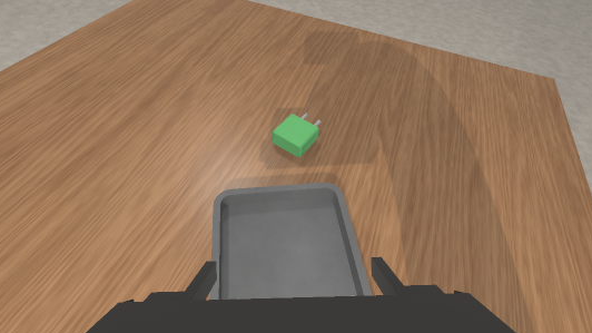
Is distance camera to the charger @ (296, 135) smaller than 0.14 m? no
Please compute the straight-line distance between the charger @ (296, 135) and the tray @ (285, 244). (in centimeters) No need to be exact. Somewhere around 12 cm.
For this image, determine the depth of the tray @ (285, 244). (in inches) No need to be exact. Around 11 in.
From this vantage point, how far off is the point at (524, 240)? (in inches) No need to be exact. 12 in from the camera.
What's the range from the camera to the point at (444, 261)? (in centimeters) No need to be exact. It's roughly 29 cm from the lens.
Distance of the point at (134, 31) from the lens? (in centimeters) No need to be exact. Its depth is about 49 cm.
